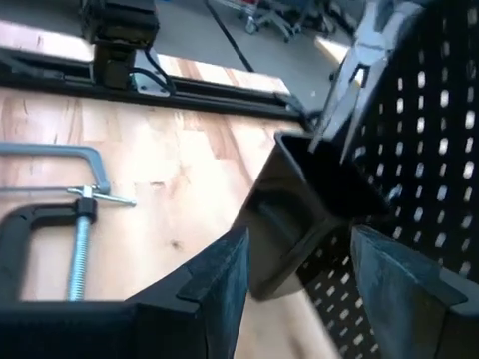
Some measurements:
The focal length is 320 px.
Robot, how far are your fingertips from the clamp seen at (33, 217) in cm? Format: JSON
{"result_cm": 31.3}
